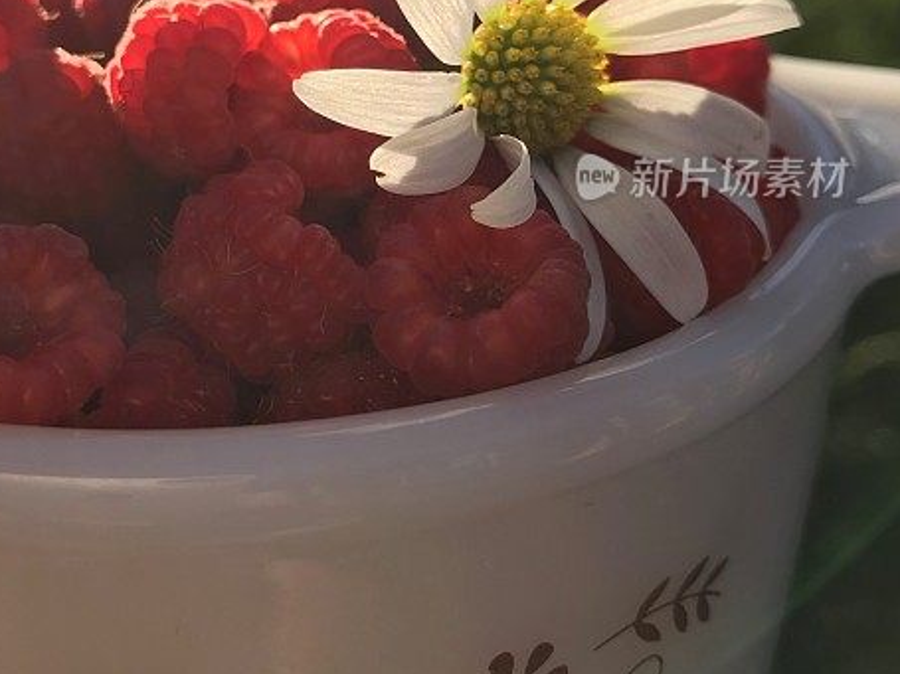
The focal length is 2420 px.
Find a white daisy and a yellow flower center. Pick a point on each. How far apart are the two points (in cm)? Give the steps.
White daisy: pixel (560, 44), depth ≈ 20.5 cm
Yellow flower center: pixel (535, 74), depth ≈ 20.3 cm
Offset in the image plane ≈ 0.3 cm
Depth offset = 20.5 − 20.3 = 0.2 cm
Total distance = √(offset in the image plane² + depth offset²) = √(0.3² + 0.2²) = 0.4 cm
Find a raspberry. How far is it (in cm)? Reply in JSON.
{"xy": [0, 327], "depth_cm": 19.2}
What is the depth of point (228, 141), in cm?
20.3
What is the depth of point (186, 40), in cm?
20.2
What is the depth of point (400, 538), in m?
0.184
